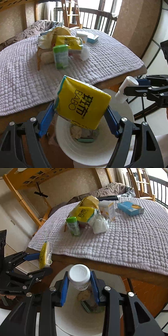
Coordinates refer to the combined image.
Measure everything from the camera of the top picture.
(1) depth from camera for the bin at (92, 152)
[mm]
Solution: The camera is 233 millimetres from the bin at (92, 152).
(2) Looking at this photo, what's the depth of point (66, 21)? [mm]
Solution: The depth is 965 millimetres.
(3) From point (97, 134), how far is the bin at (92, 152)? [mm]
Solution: Estimated: 163 millimetres.
